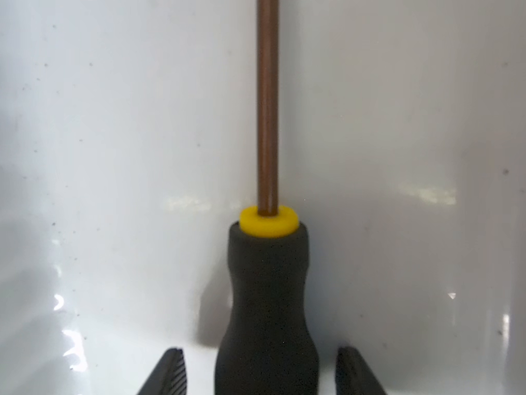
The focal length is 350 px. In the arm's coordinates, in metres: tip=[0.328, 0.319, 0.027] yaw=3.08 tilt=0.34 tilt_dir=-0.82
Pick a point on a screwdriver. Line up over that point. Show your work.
Screwdriver: at (266, 370)
Where the gripper would land: (267, 368)
Offset right in the image: about 0.002 m
Offset up in the image: about 0.010 m
Image right, in the arm's axes = (cos(yaw), sin(yaw)) = (cos(3.08), sin(3.08)) = (-0.998, 0.062)
Image up, in the arm's axes = (-sin(yaw), cos(yaw)) = (-0.062, -0.998)
Move = offset right * image right + offset up * image up = 0.002 * (-0.998, 0.062) + 0.010 * (-0.062, -0.998) = (-0.003, -0.010) m
New position = tip + move = (0.328, 0.319) + (-0.003, -0.010) = (0.325, 0.309) m
Length of the move = sqrt((-0.003)^2 + (-0.010)^2) = 0.010 m
Already lined up (within 0.02 m)? 0.010 < 0.02, so yes
